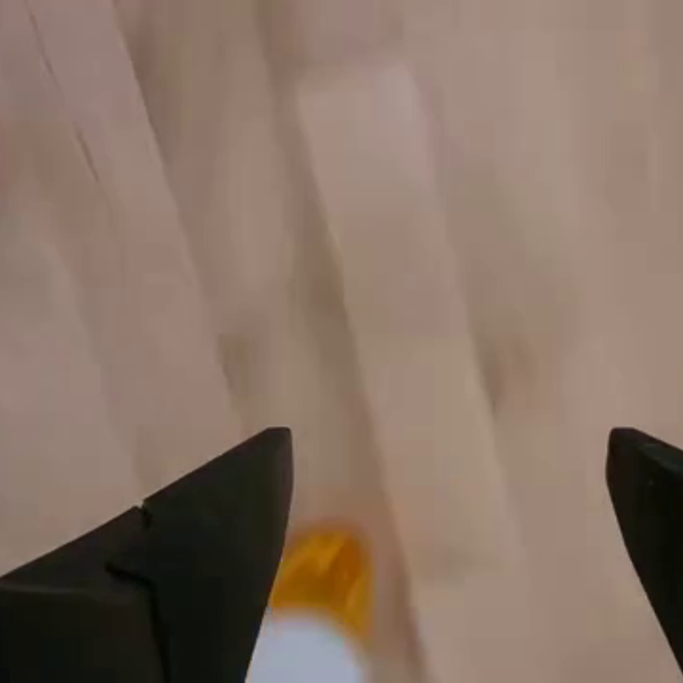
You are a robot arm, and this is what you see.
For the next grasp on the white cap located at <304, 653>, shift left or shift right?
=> left
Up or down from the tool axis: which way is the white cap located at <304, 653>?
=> down
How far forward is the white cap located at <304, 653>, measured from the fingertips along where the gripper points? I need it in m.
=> 0.032
